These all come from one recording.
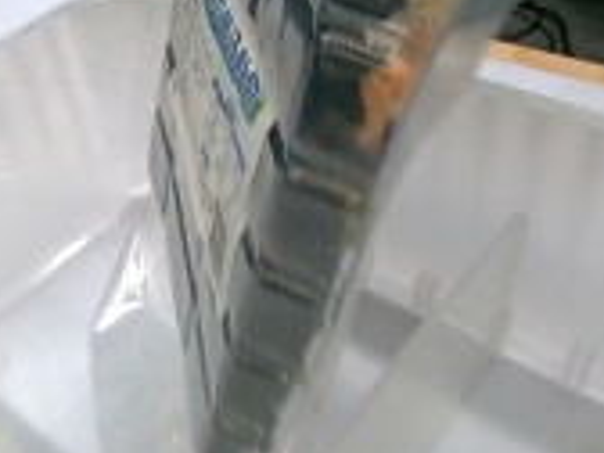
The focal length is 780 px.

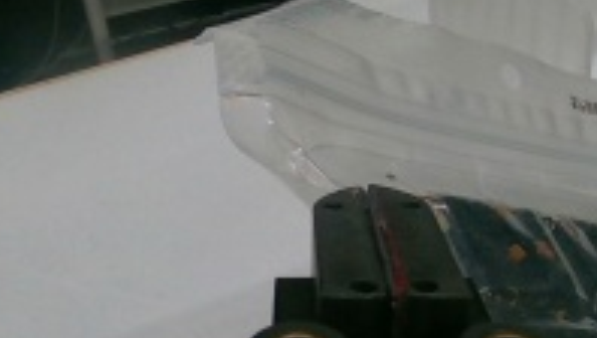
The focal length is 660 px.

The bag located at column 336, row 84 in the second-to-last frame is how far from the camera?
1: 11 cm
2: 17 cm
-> 1: 11 cm
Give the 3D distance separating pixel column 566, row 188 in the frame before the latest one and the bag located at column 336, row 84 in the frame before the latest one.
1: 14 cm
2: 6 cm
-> 1: 14 cm
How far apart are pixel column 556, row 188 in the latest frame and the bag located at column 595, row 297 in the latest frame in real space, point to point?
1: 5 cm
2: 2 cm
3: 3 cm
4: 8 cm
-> 1: 5 cm
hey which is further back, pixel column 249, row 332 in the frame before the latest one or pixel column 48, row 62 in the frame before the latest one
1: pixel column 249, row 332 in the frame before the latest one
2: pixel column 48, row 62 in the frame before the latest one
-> 2: pixel column 48, row 62 in the frame before the latest one
